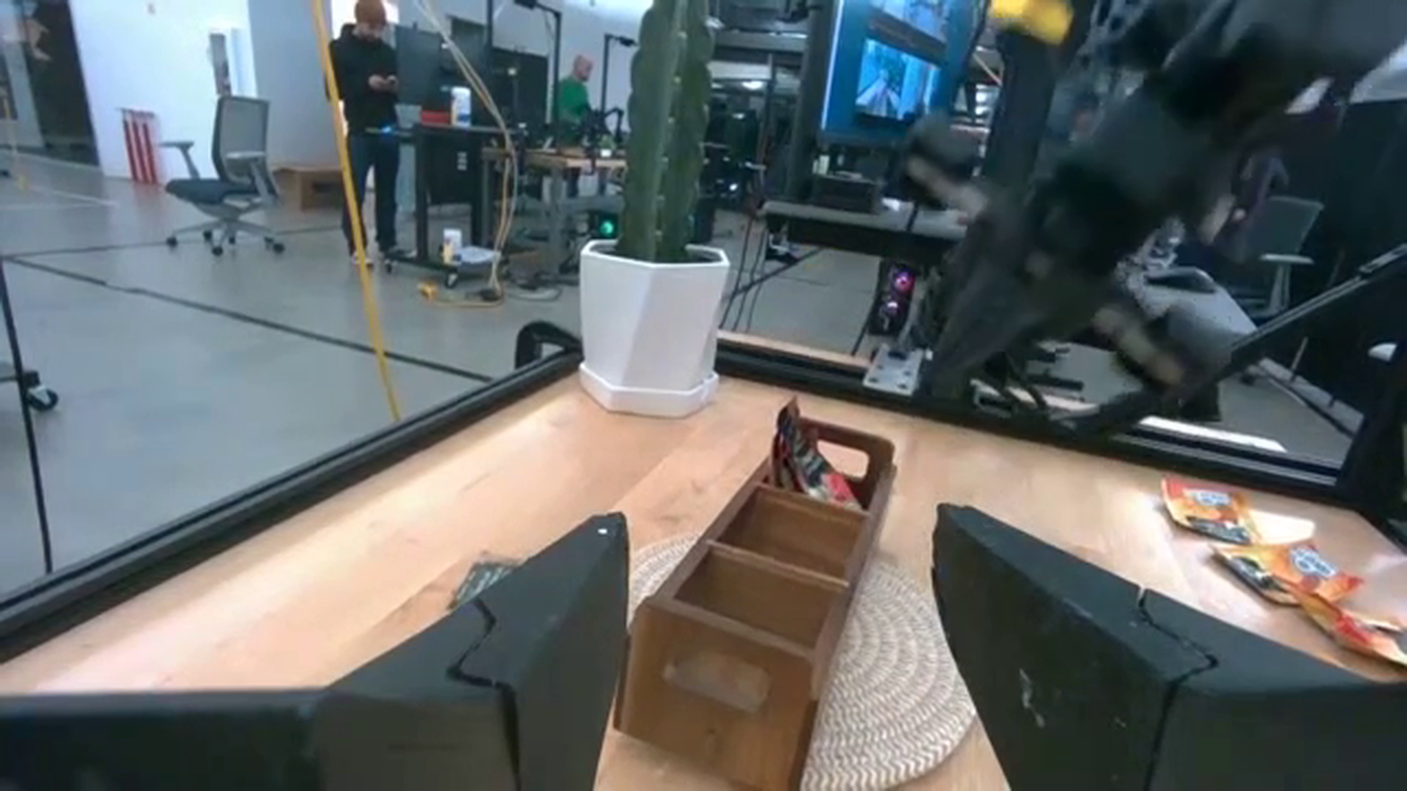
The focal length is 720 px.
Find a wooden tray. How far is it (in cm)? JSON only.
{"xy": [735, 578], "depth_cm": 33.7}
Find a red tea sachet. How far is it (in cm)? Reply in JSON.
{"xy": [1210, 508], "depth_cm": 57.7}
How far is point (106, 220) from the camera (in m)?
4.602
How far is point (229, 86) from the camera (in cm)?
491.0
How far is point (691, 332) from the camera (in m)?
0.619
